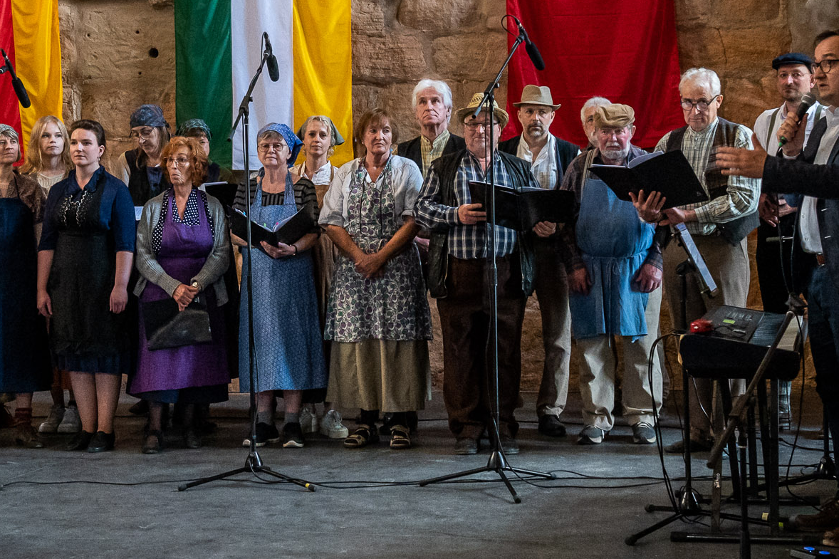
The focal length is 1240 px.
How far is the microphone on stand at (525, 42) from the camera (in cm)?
465.2
